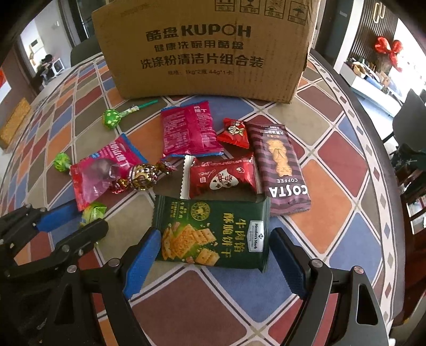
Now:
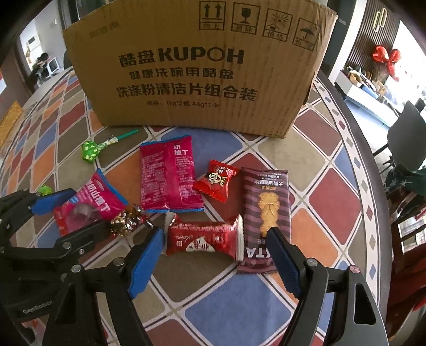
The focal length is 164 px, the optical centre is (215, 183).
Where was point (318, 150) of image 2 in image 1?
[322, 116]
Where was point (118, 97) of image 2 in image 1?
[141, 68]
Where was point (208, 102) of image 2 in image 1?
[223, 69]
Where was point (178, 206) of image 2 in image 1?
[199, 151]
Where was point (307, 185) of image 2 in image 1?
[315, 142]
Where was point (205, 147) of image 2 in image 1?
[221, 110]
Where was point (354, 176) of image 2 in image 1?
[358, 141]
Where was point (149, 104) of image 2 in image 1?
[170, 74]
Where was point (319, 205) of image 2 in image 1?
[328, 159]
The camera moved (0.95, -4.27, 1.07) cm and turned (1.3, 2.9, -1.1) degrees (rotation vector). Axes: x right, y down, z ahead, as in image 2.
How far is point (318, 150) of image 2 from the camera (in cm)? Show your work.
In image 1: (322, 116)
Lens distortion: too large to triangulate
Depth by eye ≈ 17.3 cm
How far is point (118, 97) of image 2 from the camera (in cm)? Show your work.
In image 1: (141, 68)
Lens distortion: too large to triangulate
Depth by eye ≈ 13.0 cm
